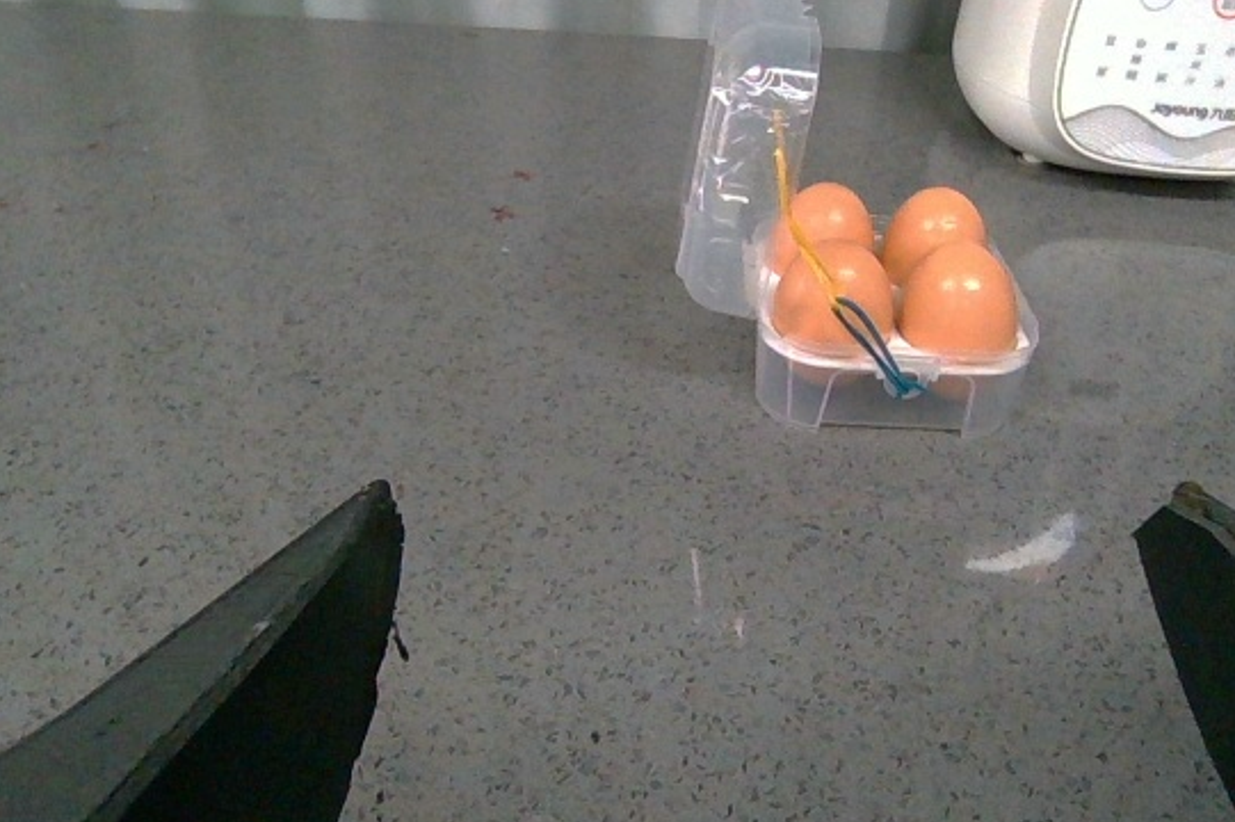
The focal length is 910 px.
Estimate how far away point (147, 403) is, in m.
0.32
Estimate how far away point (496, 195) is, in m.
0.48
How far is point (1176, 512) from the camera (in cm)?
9.5
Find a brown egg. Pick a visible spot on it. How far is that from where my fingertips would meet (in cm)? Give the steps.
Where the fingertips would meet: at (770, 516), depth ≈ 10.2 cm
Brown egg: at (957, 311), depth ≈ 31.2 cm
Ahead = object depth - fingertip depth = 31.2 - 10.2 = 21.0 cm
Right of the fingertips ≈ 8.3 cm
Down from the fingertips ≈ -2.6 cm
Total distance = √(ahead² + right² + down²) = √(21.0² + 8.3² + (-2.6)²) = 22.7 cm
